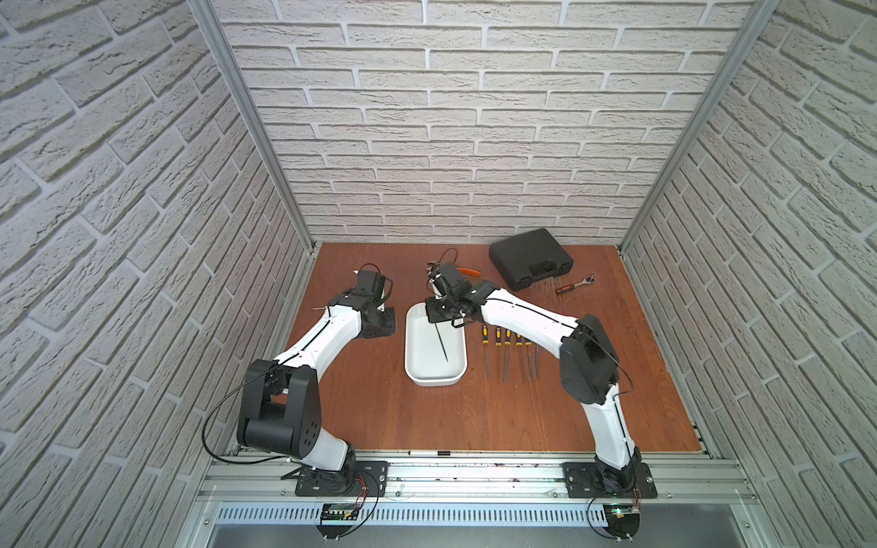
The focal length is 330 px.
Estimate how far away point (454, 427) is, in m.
0.831
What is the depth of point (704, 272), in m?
0.878
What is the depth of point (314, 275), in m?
1.142
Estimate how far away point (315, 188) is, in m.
1.086
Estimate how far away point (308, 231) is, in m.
1.216
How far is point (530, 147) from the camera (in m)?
0.976
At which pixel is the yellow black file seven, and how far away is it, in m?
(485, 330), 0.993 m
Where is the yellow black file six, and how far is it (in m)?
(498, 338), 0.983 m
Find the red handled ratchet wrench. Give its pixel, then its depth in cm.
(566, 288), 109.8 cm
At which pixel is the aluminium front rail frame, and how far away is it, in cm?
(435, 490), 76.3 cm
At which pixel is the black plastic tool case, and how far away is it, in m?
(523, 260), 1.127 m
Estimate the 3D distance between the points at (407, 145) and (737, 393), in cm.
105.8
